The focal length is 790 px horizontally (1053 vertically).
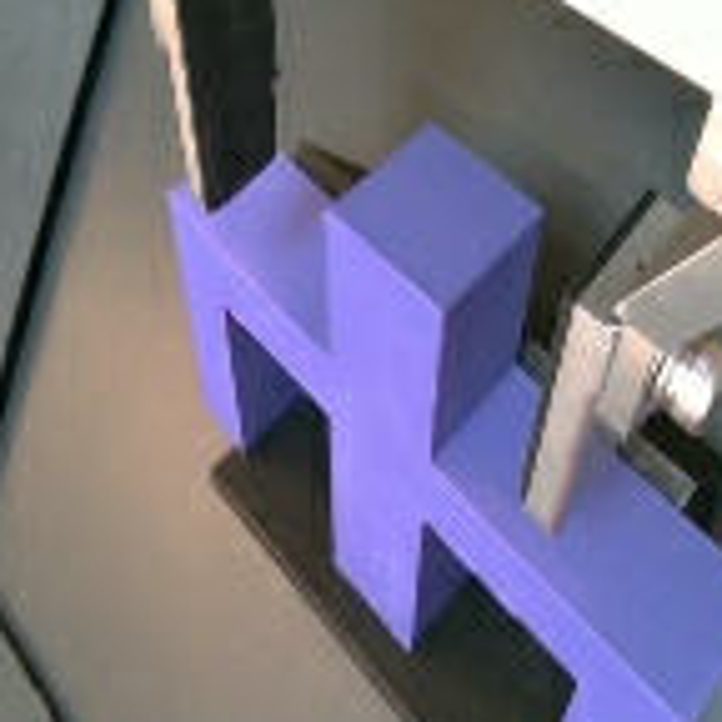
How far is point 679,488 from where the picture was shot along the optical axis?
0.162m

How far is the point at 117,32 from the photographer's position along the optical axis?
0.327 meters

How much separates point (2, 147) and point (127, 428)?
10.3 centimetres

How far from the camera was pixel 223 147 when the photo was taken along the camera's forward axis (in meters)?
0.165

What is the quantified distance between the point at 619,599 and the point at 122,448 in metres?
0.230

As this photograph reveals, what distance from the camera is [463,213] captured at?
154mm

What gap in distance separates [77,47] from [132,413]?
11.3 centimetres

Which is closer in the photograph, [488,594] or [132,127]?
[488,594]

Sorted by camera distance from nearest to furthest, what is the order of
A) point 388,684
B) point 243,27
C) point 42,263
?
point 243,27
point 388,684
point 42,263

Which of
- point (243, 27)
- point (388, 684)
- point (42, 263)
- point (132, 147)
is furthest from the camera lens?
point (42, 263)

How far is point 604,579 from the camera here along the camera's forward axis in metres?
0.151

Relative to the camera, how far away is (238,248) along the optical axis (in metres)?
0.197

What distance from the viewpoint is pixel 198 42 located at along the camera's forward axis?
0.485 ft

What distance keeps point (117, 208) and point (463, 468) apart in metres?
0.214

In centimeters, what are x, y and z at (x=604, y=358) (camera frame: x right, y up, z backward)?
(3.3, 0.0, -10.9)

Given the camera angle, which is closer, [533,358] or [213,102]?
[213,102]

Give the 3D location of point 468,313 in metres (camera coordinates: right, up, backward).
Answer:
(0.020, 0.006, -0.148)

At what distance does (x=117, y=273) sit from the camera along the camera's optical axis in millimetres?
327

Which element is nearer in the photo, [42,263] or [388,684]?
[388,684]

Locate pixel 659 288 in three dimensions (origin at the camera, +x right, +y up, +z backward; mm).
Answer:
(37, 7, -99)

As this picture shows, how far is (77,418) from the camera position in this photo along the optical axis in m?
0.340

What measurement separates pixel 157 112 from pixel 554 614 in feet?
0.754

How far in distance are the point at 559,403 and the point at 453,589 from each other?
0.353ft
